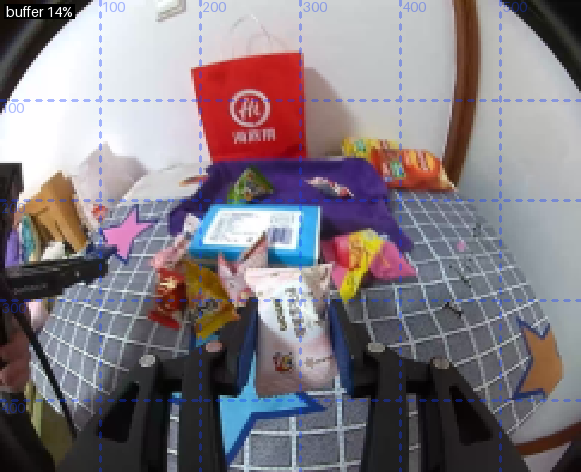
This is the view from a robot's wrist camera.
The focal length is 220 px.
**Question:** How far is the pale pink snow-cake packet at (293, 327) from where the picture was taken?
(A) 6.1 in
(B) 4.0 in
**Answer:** (B)

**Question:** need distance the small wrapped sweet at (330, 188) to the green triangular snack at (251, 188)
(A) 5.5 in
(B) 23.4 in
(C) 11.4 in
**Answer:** (A)

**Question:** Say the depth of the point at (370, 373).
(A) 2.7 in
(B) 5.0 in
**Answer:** (A)

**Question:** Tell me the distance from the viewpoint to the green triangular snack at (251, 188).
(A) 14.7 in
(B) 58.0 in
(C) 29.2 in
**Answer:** (A)

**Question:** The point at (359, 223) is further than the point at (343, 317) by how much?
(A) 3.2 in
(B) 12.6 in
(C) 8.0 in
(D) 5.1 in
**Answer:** (C)

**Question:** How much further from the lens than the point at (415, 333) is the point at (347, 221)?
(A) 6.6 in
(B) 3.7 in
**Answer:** (B)

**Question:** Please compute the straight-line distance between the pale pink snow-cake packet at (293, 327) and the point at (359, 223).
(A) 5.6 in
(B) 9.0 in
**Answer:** (B)

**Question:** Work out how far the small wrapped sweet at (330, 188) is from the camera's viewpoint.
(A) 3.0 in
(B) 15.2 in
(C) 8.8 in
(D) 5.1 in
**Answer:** (B)

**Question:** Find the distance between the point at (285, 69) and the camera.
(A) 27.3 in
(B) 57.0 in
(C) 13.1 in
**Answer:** (C)

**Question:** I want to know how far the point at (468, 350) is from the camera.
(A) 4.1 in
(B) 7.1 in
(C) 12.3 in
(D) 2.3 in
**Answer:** (B)

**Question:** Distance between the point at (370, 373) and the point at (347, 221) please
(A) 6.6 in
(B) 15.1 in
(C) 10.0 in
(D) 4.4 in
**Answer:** (C)

